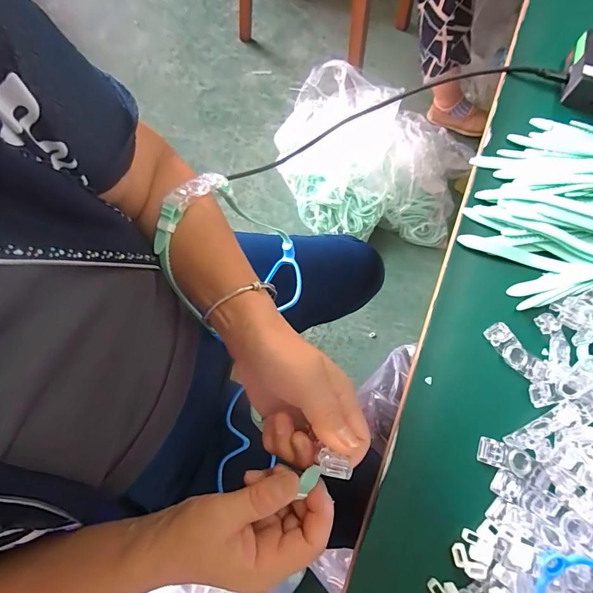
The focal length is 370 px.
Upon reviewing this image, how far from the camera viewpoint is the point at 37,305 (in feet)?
0.73

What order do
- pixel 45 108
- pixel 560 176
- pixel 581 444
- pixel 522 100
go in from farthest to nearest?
pixel 522 100
pixel 560 176
pixel 581 444
pixel 45 108

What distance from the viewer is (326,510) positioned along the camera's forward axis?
9.10 inches

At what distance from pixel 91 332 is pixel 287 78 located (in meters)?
1.33

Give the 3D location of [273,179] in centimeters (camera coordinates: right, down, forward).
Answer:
(-6.7, -36.3, 119.4)

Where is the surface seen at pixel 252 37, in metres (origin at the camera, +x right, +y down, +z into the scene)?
(-0.155, -0.941, 1.413)

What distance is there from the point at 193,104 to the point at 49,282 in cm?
130.6

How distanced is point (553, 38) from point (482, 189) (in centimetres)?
81.3

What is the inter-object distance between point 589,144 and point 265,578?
1.554 feet

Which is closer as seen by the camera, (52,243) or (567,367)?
(52,243)

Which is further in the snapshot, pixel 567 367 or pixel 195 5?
pixel 195 5

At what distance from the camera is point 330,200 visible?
1.11 m

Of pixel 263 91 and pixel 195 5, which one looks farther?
pixel 195 5

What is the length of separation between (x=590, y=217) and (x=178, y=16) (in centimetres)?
160.4

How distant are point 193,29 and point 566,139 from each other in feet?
4.74

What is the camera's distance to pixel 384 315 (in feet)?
3.56

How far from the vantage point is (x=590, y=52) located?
378 millimetres

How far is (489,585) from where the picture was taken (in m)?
0.25

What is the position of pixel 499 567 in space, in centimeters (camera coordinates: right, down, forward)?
(14.6, 19.4, 24.9)

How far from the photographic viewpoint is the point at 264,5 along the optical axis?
1465 mm

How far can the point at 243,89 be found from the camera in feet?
4.41

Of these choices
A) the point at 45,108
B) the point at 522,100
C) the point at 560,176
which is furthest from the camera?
the point at 522,100

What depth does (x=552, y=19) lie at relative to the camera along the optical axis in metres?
0.83
